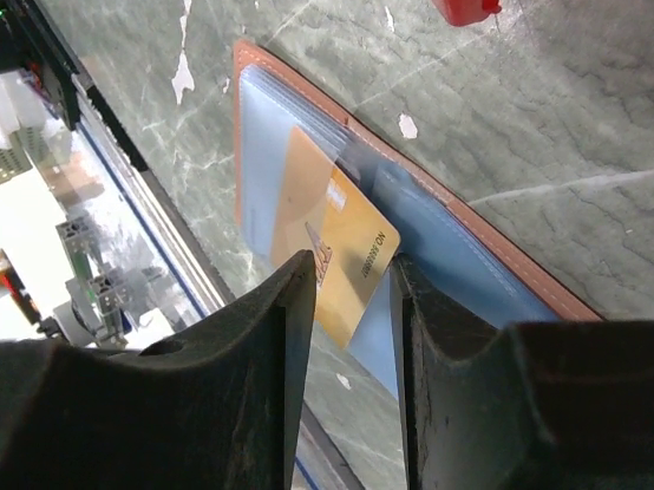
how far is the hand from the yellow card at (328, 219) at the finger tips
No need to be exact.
roughly 2 cm
